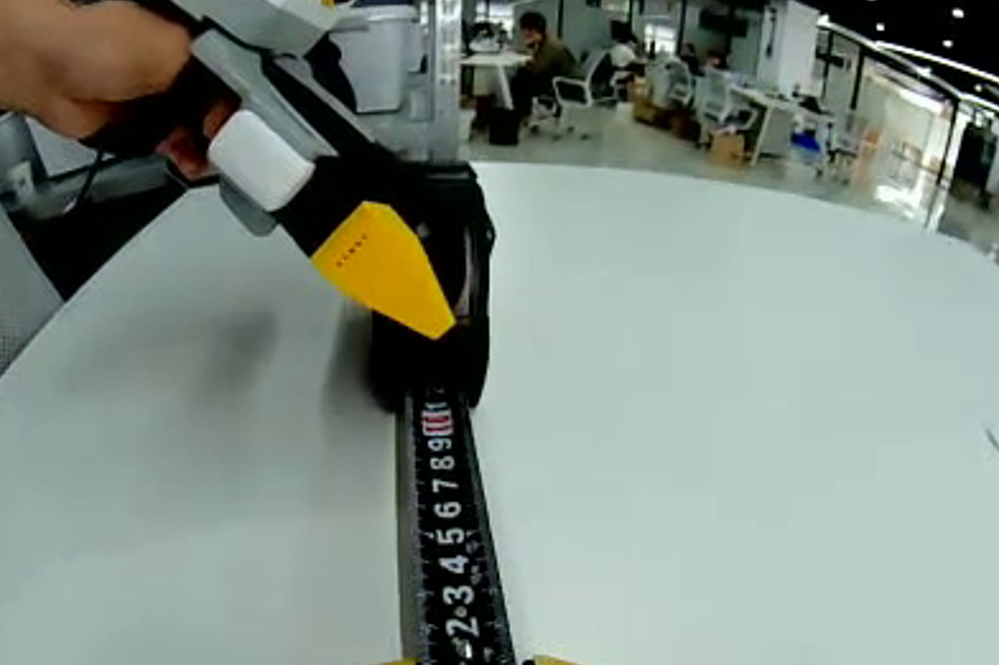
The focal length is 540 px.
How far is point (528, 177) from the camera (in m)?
0.513
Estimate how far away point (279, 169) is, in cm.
15.0
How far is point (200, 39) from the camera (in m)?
0.128
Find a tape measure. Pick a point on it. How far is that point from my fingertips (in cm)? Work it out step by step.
Where the fingertips would meet: at (492, 641), depth ≈ 12.5 cm
Tape measure: at (459, 638), depth ≈ 12.0 cm
Ahead = object depth - fingertip depth = 12.0 - 12.5 = -0.5 cm
Right of the fingertips ≈ -0.8 cm
Down from the fingertips ≈ -0.4 cm
Total distance = sqrt(ahead^2 + right^2 + down^2) = sqrt((-0.5)^2 + (-0.8)^2 + (-0.4)^2) = 1.0 cm
